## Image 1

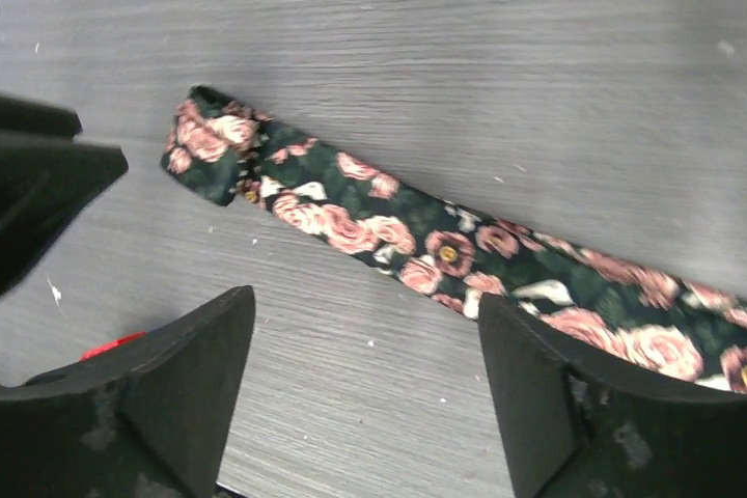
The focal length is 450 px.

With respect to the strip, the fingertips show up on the left side of the frame.
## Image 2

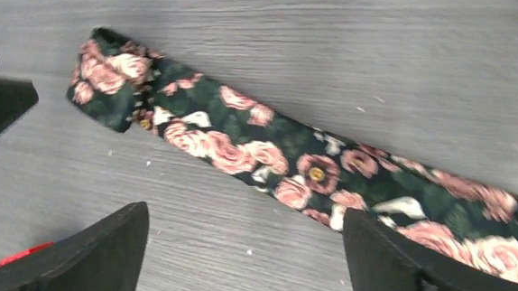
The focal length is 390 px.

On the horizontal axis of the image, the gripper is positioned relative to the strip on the left.
